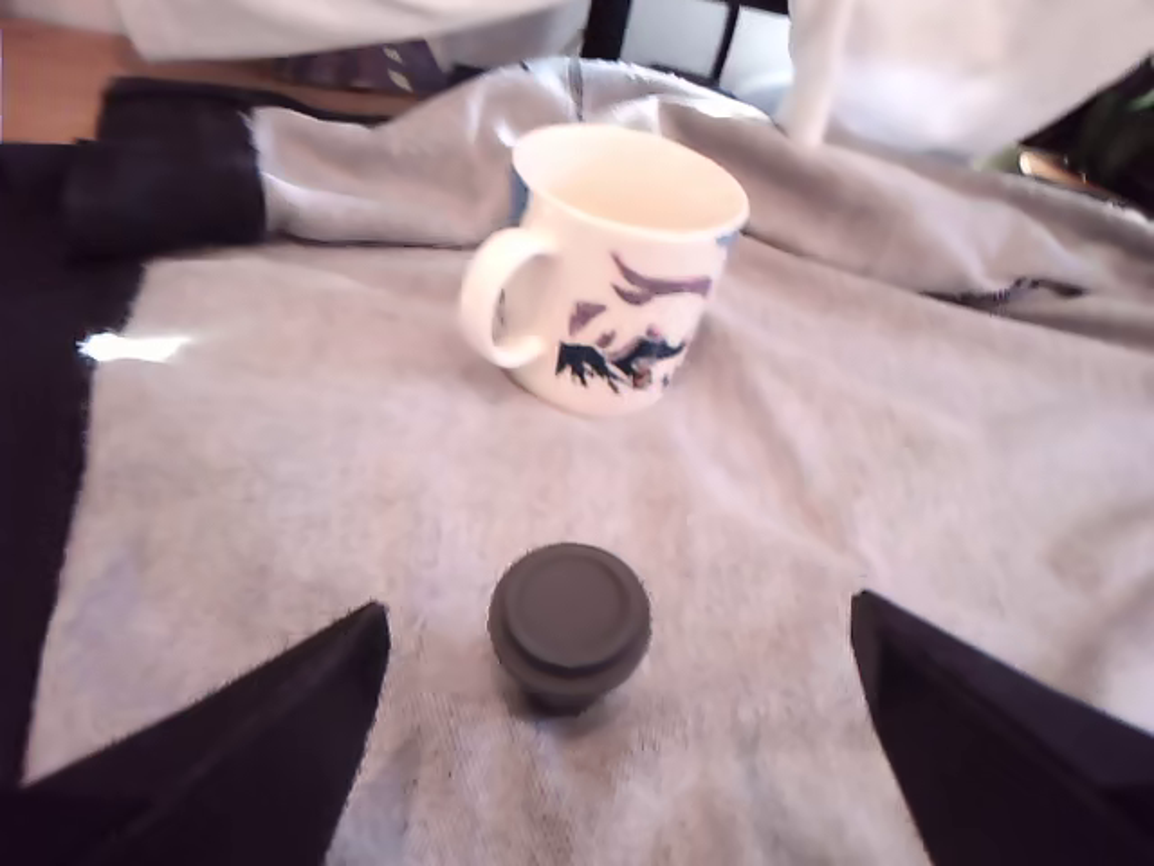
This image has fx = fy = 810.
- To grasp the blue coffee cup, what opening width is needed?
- 7.0 cm
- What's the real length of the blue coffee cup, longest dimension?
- 10.4 cm
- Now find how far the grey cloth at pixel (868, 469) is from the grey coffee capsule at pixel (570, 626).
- 16.6 cm
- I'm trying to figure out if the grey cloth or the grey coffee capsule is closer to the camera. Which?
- The grey coffee capsule
